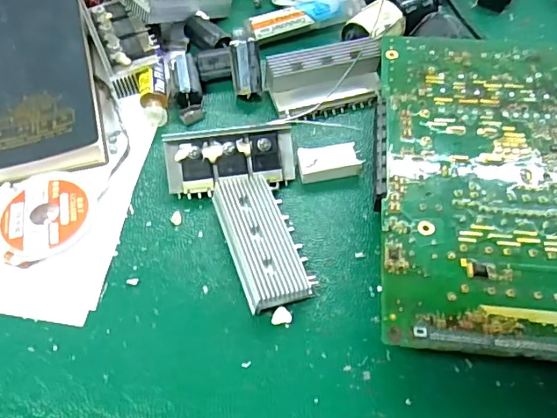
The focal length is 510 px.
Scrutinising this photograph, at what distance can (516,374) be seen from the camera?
0.772 ft

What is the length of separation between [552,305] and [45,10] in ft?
1.116

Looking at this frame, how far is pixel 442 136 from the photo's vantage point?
26.7cm

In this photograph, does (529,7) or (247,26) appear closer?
(247,26)

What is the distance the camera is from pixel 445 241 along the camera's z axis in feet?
0.753

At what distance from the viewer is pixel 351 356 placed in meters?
0.238

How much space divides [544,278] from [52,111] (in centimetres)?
26.5

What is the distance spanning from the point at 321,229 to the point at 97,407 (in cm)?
13.6

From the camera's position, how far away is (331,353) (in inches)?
9.36

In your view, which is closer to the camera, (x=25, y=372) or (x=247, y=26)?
(x=25, y=372)

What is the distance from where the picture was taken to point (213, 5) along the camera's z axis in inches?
13.91

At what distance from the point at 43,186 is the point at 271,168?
0.122m

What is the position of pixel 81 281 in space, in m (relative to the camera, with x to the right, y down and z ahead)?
(-0.097, 0.036, 0.252)

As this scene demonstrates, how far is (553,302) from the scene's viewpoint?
0.693ft

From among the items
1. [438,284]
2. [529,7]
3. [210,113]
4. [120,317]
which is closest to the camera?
[438,284]

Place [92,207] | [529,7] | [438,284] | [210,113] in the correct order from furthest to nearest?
[529,7] → [210,113] → [92,207] → [438,284]

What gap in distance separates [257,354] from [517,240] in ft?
0.421

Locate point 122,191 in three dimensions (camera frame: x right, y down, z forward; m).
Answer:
(-0.086, -0.009, 0.282)

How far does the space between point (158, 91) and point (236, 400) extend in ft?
0.603

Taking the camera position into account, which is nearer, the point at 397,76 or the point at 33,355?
the point at 33,355

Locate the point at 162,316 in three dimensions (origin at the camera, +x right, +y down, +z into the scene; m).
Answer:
(-0.055, 0.051, 0.245)

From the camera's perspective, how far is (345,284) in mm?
258

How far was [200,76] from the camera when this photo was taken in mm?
320
